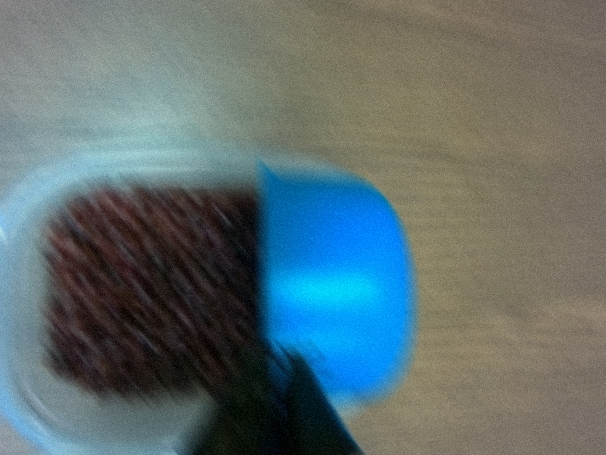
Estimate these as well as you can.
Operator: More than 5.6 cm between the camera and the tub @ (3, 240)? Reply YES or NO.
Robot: YES
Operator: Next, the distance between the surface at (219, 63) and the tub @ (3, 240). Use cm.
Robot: ~14.8 cm
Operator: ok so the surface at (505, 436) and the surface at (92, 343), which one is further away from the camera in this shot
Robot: the surface at (505, 436)
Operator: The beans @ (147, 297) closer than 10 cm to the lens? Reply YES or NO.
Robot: NO
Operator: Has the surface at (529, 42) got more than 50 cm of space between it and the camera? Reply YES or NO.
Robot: NO
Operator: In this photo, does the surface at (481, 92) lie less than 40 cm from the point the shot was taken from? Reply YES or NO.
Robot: YES
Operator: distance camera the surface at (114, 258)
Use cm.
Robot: ~17.6 cm
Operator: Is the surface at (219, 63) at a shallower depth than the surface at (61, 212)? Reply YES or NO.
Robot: NO
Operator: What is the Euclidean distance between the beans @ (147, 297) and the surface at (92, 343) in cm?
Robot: ~2.9 cm
